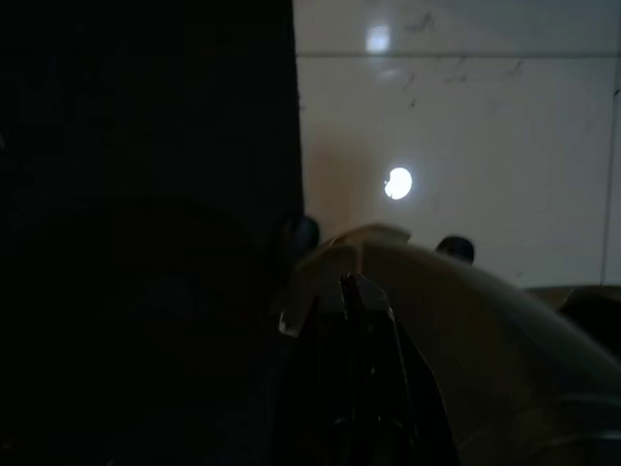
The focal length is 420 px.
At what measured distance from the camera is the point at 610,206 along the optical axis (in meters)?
0.717

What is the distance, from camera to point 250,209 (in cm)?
58.4

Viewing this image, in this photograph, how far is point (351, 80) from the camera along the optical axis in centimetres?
60.5

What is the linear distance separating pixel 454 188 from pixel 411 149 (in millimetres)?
92

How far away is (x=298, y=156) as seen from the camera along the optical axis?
596mm

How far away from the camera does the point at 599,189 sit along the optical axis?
71.1 centimetres

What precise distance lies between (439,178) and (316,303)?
0.583 m

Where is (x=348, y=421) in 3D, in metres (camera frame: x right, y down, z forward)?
(0.007, 0.032, 0.070)

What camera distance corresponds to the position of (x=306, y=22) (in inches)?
23.03

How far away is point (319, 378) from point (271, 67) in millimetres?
566

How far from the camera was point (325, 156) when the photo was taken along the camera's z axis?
606mm

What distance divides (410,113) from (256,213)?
10.88 inches

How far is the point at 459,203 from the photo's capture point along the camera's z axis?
64.5cm

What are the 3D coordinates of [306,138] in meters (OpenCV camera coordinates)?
(-0.005, -0.135, 0.598)

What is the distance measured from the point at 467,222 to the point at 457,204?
0.112 ft

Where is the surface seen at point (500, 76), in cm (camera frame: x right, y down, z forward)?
(30.4, -24.9, 65.6)

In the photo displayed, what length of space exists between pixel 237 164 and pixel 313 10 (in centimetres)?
24.3

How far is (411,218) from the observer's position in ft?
2.071
